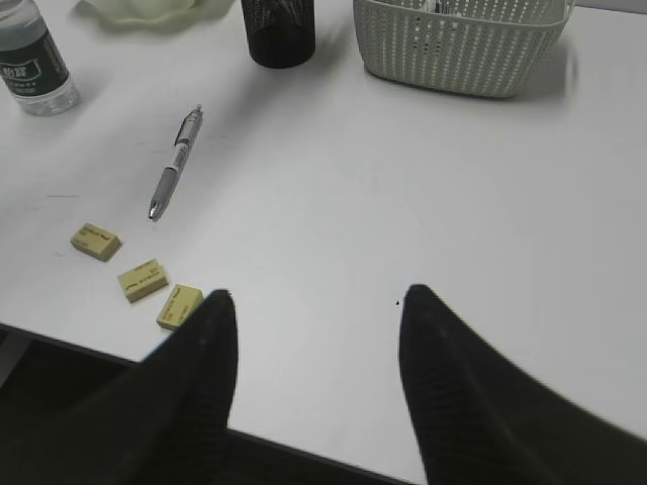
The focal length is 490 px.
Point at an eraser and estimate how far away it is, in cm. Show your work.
Pixel: (143, 280)
Opposite edges: (137, 267), (149, 293)
Size in pixels = √((149 - 137)² + (293 - 267)²) = 29 px
True size ≈ 2.2 cm
Distance = focal length · true size / size in pixels = 490 · 2.2 / 29 = 37.2 cm
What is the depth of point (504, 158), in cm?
44.2
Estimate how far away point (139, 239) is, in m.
0.402
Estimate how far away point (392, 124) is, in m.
0.472
